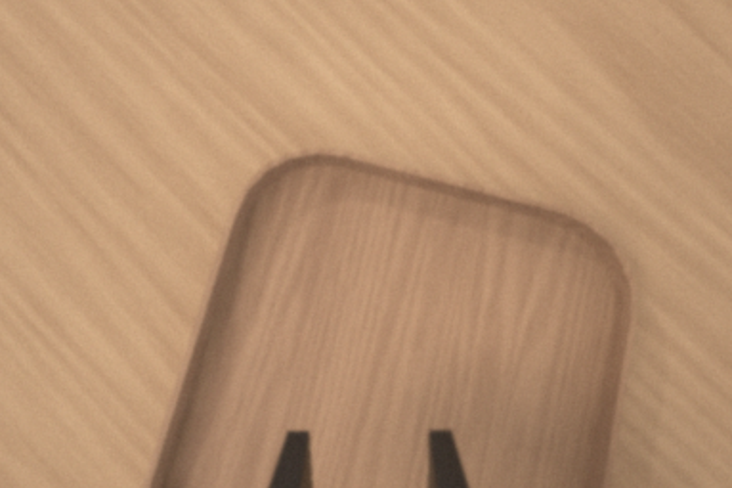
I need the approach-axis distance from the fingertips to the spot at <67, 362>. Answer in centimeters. 6.0 centimeters.
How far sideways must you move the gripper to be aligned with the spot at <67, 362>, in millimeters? Left 102 millimeters.
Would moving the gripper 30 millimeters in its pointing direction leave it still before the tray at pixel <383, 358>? Yep.
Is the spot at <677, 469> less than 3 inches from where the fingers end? Nope.
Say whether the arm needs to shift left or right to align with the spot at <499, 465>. Right.
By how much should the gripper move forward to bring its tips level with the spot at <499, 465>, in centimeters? 4.7 centimeters.
